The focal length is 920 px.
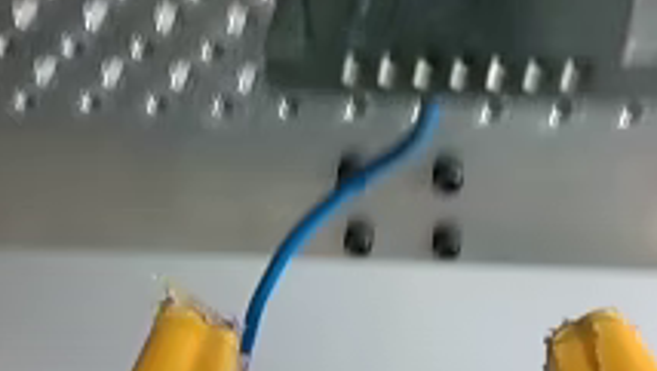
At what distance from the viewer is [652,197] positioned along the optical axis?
26.5 cm

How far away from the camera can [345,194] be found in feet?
0.908

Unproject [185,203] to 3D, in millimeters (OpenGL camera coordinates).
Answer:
(-44, -6, -285)

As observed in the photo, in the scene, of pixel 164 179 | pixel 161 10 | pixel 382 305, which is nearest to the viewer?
pixel 161 10

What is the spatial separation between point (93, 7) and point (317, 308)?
4.93 inches

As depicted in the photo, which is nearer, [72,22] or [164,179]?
[72,22]

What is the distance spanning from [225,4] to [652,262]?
0.494 ft

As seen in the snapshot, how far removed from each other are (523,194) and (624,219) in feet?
0.104

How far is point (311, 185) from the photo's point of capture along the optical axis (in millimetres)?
276

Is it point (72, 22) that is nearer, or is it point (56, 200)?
point (72, 22)

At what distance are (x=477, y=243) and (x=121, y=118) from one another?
0.112 meters

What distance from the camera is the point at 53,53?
254 millimetres

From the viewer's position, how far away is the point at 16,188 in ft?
0.944

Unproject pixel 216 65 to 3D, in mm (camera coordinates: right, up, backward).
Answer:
(-30, 32, -251)

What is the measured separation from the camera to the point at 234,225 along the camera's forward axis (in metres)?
0.289

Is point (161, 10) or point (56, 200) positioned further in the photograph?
point (56, 200)

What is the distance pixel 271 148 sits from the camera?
0.268 meters

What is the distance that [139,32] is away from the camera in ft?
0.812

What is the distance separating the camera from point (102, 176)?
0.281m

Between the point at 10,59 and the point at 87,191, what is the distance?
0.156 ft

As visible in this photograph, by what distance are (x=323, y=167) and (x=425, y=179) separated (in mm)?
30

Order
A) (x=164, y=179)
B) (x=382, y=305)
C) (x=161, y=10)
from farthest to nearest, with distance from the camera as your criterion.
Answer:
(x=382, y=305), (x=164, y=179), (x=161, y=10)

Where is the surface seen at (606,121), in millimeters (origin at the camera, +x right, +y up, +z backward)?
(76, 18, -249)
